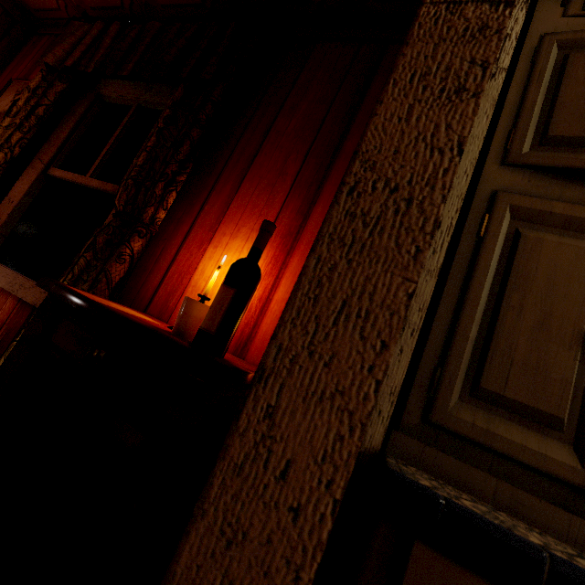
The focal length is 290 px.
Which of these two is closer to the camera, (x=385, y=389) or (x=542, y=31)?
(x=385, y=389)

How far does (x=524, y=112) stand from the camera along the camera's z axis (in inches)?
31.2

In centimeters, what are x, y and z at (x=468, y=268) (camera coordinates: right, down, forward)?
(42, -6, 70)

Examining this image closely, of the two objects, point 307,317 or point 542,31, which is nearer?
point 307,317

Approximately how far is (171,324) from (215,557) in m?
1.11

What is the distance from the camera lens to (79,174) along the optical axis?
2.08 meters

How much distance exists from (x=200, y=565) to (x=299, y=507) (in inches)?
7.6

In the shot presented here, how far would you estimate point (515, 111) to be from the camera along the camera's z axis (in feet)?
2.65

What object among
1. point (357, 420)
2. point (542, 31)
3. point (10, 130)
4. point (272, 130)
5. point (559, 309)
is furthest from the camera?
point (10, 130)

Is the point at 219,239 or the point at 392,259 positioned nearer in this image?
the point at 392,259

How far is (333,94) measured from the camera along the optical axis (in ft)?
5.52

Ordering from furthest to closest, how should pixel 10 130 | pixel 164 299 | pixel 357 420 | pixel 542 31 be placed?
pixel 10 130
pixel 164 299
pixel 542 31
pixel 357 420

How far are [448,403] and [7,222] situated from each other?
9.19 ft

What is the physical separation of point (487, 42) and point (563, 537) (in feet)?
3.37

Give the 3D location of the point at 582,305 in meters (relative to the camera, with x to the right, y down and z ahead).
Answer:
(0.61, 0.03, 0.61)

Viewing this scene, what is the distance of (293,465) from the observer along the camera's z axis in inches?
19.6

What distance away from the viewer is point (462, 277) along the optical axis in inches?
27.6

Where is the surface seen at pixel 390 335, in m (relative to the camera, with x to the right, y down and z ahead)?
(0.18, 0.08, 0.53)

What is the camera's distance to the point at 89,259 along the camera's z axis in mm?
1496

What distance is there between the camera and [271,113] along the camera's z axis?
5.76 feet

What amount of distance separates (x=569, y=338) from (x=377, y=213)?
0.47 m

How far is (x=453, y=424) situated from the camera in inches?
23.7

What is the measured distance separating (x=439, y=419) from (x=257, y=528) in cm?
41
